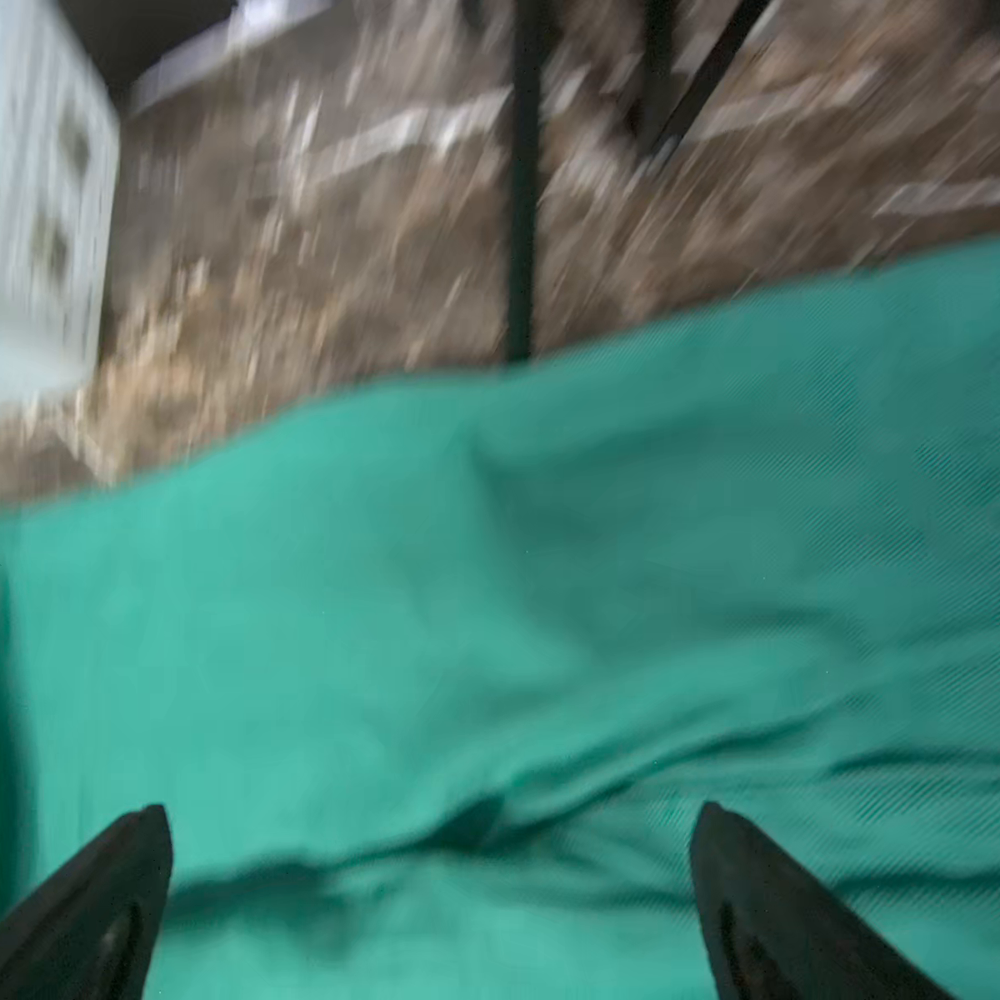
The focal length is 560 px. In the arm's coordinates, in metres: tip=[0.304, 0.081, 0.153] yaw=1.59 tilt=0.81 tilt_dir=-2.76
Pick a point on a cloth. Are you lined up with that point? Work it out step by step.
Cloth: pixel (806, 557)
Spot straight below the gripper: (547, 751)
Offset right in the image ≈ 0.096 m
Offset up in the image ≈ 0.066 m
Image right, in the arm's axes = (cos(yaw), sin(yaw)) = (cos(1.59), sin(1.59)) = (-0.019, 1.000)
Image up, in the arm's axes = (-sin(yaw), cos(yaw)) = (-1.000, -0.019)
Move = offset right × image right + offset up × image up = 0.096 × (-0.019, 1.000) + 0.066 × (-1.000, -0.019) = (-0.068, 0.095) m
New position = tip + move = (0.304, 0.081) + (-0.068, 0.095) = (0.236, 0.176) m
Distance to move = √((-0.068)² + 0.095²) = 0.117 m
Lined up (within 0.02 m)? 0.117 ≥ 0.02, so no
